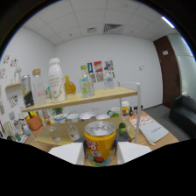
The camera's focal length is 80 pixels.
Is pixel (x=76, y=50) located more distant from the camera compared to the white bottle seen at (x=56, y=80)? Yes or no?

yes

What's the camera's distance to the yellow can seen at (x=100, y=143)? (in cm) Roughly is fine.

9 cm

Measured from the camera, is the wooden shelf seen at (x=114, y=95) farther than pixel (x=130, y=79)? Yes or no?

no

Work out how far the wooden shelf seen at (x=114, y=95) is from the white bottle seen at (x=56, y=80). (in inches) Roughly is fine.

7 in

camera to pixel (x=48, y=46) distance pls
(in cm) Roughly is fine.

136 cm

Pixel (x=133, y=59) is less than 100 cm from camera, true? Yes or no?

no

